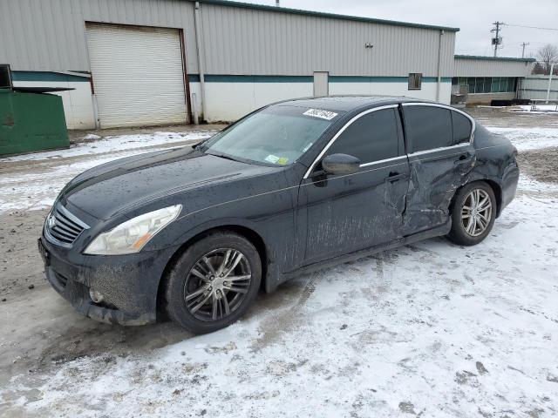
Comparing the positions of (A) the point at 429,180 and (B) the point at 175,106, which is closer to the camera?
(A) the point at 429,180

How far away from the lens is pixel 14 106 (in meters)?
10.5

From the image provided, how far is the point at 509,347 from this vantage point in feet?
9.79

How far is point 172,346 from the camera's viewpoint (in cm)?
303

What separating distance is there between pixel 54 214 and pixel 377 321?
2.55m

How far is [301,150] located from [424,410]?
2.06 m

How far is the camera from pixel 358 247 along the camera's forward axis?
386 centimetres

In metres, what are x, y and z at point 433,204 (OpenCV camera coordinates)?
(1.50, -0.05, 4.31)

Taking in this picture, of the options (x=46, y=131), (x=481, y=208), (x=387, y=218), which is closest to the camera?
(x=387, y=218)

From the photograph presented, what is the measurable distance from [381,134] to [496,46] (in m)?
76.3

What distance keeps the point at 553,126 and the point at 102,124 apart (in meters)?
17.6

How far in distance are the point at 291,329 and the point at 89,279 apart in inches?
56.0

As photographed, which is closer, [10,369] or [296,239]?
[10,369]

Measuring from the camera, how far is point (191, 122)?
19.1 meters

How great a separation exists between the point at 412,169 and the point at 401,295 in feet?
3.82

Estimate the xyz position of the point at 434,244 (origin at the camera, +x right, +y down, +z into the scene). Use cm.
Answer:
(169, 38, 483)

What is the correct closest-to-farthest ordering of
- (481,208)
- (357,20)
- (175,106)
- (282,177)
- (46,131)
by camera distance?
(282,177) < (481,208) < (46,131) < (175,106) < (357,20)

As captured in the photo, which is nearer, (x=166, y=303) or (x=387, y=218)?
(x=166, y=303)

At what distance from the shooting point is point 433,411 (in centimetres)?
243

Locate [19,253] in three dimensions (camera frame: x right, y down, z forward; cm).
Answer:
(-270, 47, 462)

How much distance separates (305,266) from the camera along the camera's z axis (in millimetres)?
3561

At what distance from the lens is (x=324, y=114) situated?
391 centimetres

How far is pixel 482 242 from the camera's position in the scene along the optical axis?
4867 millimetres
